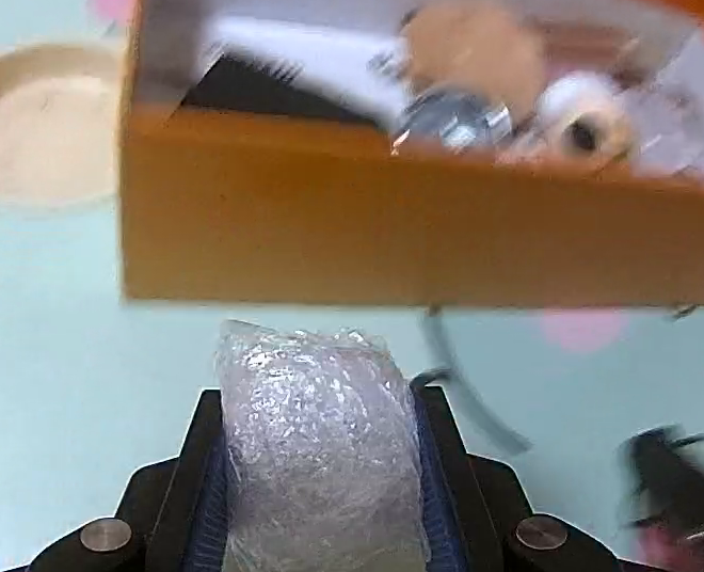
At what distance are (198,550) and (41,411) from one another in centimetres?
7.7

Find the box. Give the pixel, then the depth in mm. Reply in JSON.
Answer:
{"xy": [430, 231], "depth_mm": 150}

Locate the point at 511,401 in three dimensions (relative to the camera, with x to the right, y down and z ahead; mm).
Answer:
(44, 32, 177)

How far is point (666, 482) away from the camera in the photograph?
159mm

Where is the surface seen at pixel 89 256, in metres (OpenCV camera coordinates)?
(-0.070, -0.007, 0.164)

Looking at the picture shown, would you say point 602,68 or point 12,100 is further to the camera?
point 602,68

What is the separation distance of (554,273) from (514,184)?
0.160 ft

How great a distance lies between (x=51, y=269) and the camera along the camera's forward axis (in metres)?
0.160

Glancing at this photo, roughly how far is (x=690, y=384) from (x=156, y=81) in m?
0.204

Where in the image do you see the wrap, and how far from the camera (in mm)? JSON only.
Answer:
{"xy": [318, 460], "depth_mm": 117}

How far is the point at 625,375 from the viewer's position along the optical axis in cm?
19.3

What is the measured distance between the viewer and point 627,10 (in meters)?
0.253

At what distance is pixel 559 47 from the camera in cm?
25.7

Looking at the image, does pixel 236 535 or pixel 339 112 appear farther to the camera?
pixel 339 112

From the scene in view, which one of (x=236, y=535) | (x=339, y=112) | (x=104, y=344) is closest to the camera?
(x=236, y=535)

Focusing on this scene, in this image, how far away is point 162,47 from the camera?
0.210 meters

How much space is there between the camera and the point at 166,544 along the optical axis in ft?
0.253

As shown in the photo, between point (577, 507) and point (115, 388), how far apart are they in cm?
12.2

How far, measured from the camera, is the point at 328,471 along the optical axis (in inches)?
4.54
